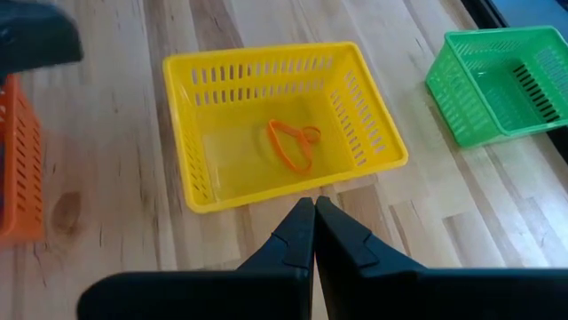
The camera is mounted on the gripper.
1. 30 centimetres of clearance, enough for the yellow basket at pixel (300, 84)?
yes
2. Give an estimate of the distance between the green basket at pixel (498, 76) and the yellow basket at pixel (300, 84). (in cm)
25.6 centimetres
